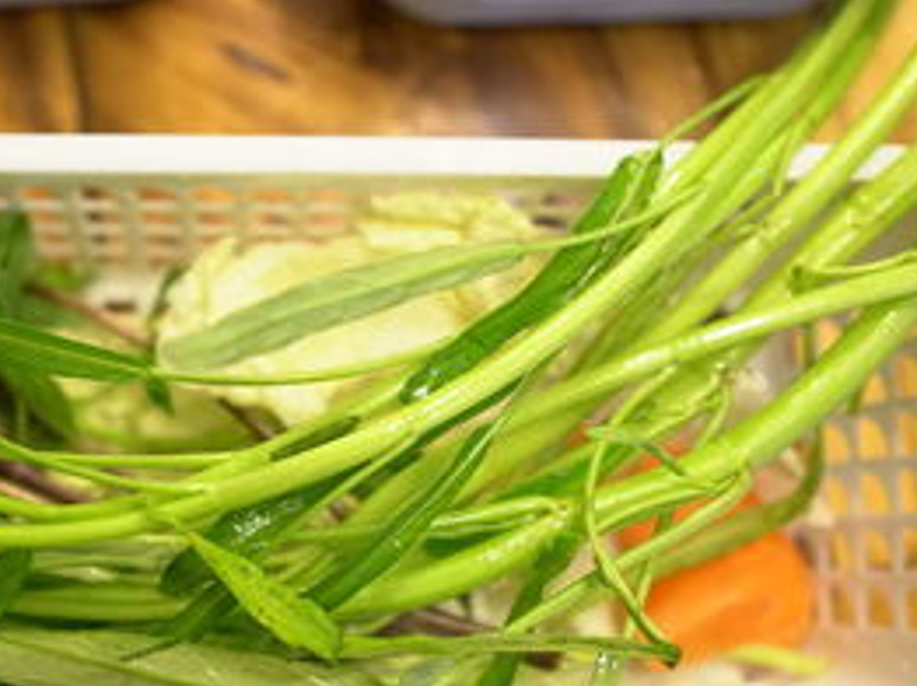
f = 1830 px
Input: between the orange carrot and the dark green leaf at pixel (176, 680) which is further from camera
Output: orange carrot
